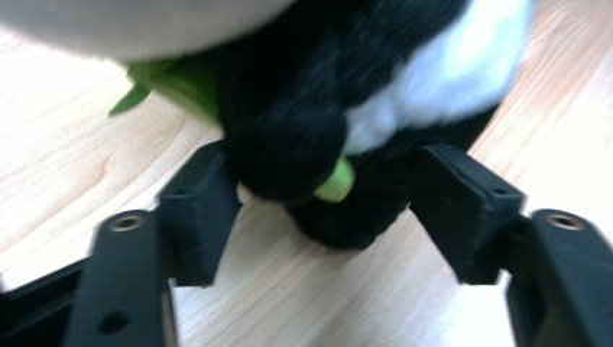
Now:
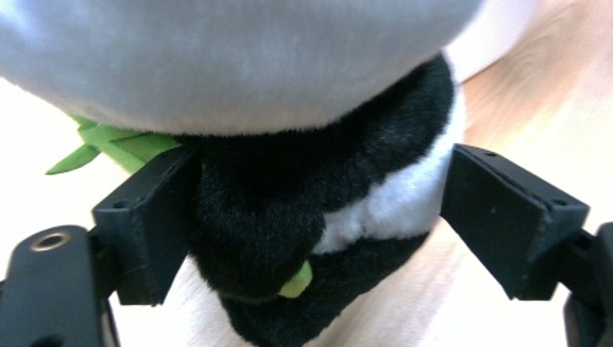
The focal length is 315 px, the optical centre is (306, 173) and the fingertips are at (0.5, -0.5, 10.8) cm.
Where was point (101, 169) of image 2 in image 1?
[156, 107]
